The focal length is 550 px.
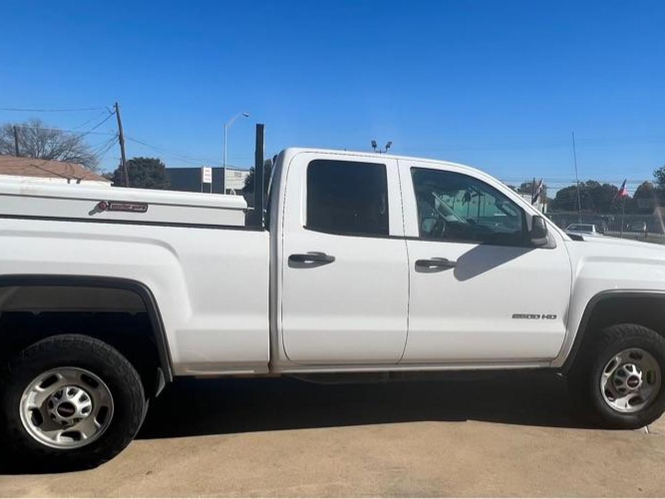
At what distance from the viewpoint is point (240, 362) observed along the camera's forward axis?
3.57 m

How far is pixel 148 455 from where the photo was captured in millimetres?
3586

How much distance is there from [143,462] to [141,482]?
28 centimetres

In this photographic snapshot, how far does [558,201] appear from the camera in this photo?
65236 millimetres

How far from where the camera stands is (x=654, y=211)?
51.6 meters

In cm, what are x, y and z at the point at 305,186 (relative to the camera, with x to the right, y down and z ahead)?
(-19, -43, 376)

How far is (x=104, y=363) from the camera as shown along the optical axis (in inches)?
129

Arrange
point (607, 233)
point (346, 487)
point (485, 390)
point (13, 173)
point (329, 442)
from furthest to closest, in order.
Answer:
point (13, 173), point (607, 233), point (485, 390), point (329, 442), point (346, 487)

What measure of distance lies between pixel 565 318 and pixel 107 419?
3211 mm

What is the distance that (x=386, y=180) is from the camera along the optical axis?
3.93 metres

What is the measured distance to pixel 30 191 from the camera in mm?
3403

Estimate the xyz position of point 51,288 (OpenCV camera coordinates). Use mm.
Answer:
(-1714, 238, 3261)

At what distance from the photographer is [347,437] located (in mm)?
4011

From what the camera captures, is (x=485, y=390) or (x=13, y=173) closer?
(x=485, y=390)

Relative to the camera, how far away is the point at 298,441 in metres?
3.90

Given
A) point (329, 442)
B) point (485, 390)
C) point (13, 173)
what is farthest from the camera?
point (13, 173)

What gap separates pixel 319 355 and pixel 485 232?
148 centimetres

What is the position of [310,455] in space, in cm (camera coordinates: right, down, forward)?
(-15, 137, 368)

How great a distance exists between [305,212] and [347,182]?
40cm

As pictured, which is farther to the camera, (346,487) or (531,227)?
(531,227)

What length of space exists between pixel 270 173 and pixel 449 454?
7.87ft

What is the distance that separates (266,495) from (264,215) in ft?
5.86

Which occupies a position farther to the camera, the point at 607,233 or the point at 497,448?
the point at 607,233
